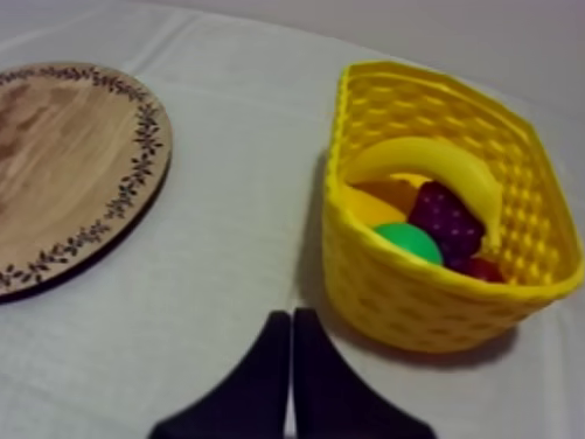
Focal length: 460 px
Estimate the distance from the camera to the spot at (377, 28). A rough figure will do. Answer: 58 cm
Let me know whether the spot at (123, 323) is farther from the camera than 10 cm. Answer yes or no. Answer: Yes
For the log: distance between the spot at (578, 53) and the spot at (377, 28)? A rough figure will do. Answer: 31 cm
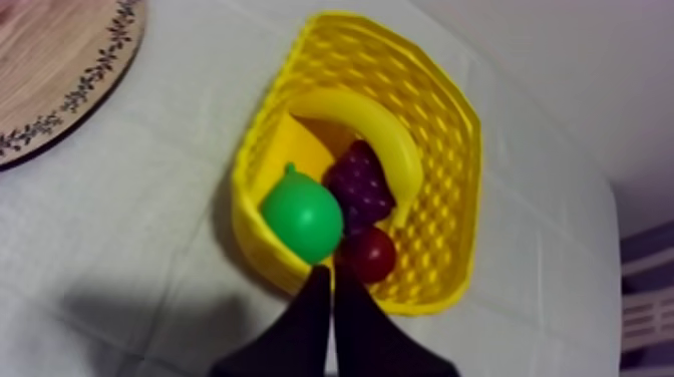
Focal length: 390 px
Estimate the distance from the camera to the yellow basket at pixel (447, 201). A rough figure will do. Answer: 33 cm
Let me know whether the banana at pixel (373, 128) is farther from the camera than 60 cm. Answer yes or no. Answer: No
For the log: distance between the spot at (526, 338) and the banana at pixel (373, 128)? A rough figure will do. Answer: 32 cm
